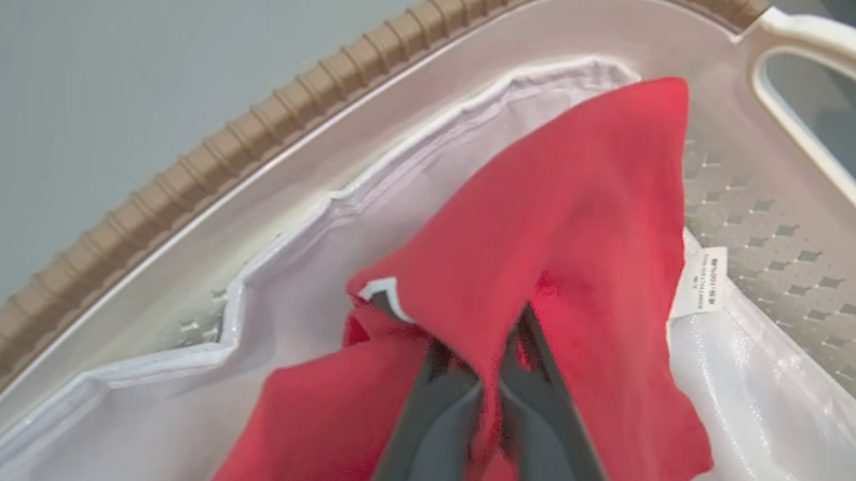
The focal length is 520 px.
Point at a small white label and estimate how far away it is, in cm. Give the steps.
Position in the image: (706, 261)
Edge pixels: (694, 313), (709, 247)
Size in the image = √((709 - 694)² + (313 - 247)²) = 68 px
Real size ≈ 3.1 cm
Depth = focal length × real size / size in the image = 520 × 3.1 / 68 = 23.7 cm
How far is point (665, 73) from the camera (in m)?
0.172
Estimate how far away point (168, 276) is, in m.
0.126
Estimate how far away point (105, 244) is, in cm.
11.4
